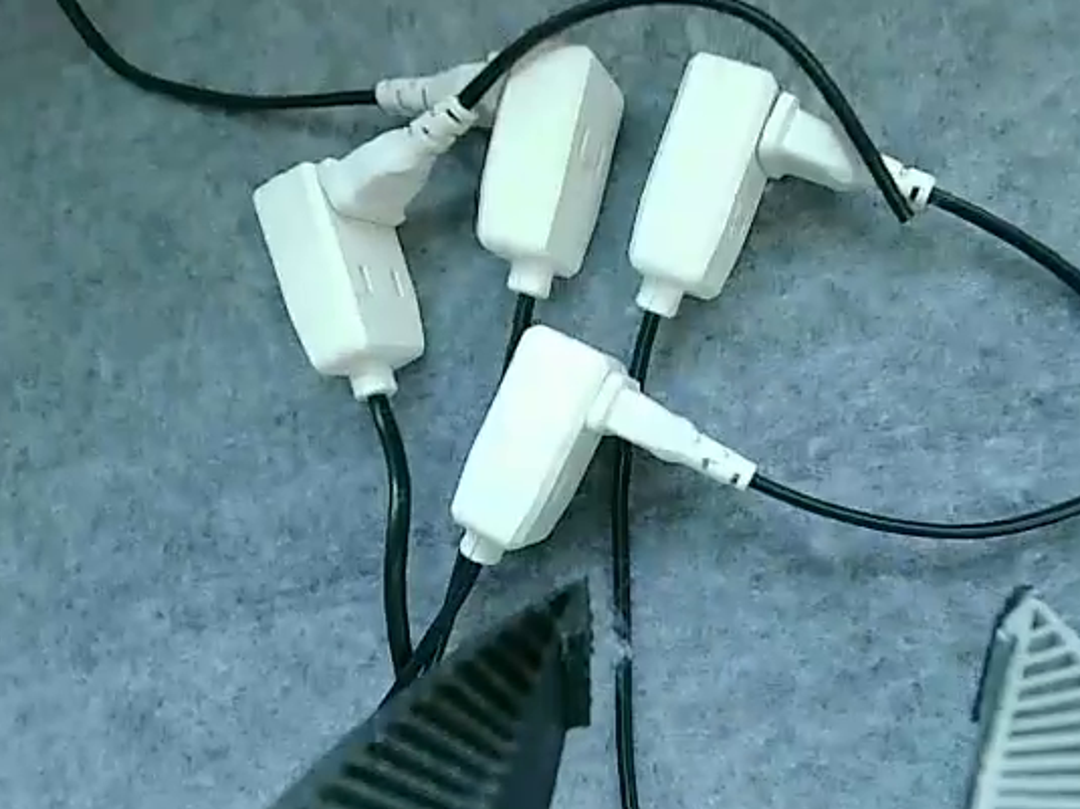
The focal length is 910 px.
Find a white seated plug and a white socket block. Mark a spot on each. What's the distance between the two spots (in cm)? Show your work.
White seated plug: pixel (568, 394), depth ≈ 19.9 cm
White socket block: pixel (703, 192), depth ≈ 20.2 cm
Offset across the image ≈ 5.4 cm
Depth offset = 20.2 - 19.9 = 0.3 cm
Total distance = √(offset across the image² + depth offset²) = √(5.4² + 0.3²) = 5.4 cm
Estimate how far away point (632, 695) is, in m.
0.23
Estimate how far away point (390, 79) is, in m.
0.25
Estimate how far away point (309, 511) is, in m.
0.25
